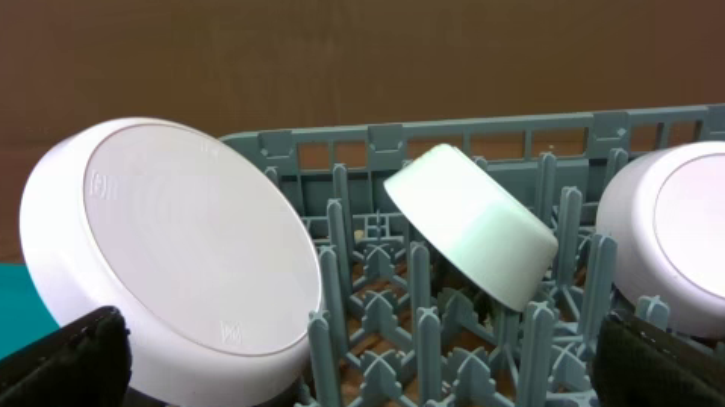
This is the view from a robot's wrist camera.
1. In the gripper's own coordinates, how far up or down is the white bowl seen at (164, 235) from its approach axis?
6.7 centimeters down
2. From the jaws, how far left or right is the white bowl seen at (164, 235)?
9.9 centimeters to the left
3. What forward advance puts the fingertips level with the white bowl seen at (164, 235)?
13.4 centimeters
